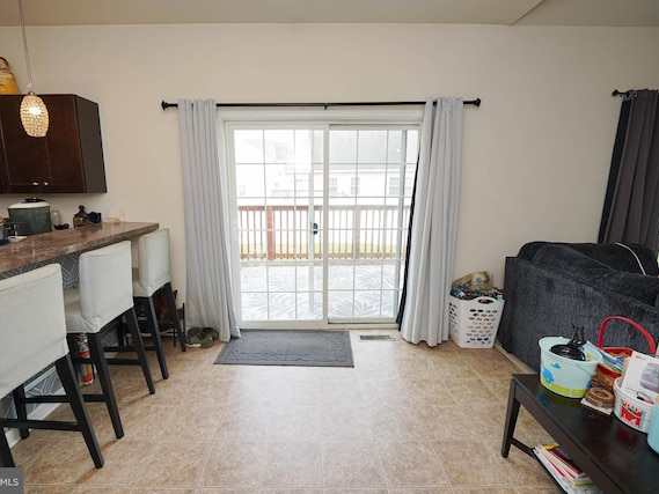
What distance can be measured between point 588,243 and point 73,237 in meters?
4.02

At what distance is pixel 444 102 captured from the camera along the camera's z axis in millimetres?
2548

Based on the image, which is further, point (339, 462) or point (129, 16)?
point (129, 16)

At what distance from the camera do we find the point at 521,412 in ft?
6.56

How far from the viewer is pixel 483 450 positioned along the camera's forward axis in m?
1.70

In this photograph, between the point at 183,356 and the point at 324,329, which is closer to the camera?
the point at 183,356

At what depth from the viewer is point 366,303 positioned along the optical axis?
3217mm

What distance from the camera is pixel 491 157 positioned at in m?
2.80

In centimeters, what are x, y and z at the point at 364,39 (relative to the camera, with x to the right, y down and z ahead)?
(28, -175, 257)

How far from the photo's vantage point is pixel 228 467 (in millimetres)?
1525

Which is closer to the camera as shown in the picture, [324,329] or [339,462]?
[339,462]

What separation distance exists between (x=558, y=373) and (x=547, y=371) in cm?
5

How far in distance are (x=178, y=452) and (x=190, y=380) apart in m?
0.67

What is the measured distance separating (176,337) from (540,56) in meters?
4.09

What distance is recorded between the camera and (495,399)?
2112 millimetres

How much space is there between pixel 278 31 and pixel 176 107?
3.51ft

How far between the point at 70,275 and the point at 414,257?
8.86ft

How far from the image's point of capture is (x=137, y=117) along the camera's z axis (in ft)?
8.37

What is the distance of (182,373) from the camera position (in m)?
2.30

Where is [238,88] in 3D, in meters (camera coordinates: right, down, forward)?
(-0.79, -1.36, 2.55)

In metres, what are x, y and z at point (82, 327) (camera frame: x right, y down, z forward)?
(-1.35, 0.44, 1.57)
